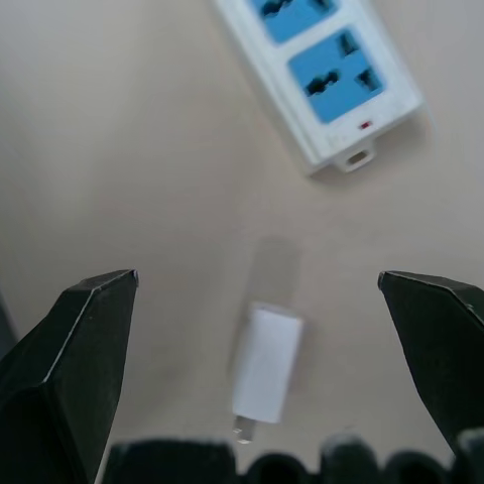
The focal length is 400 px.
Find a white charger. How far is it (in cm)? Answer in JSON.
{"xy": [327, 63], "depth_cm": 18.4}
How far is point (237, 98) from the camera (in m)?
0.216
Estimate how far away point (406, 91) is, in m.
0.186
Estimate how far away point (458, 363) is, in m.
0.073
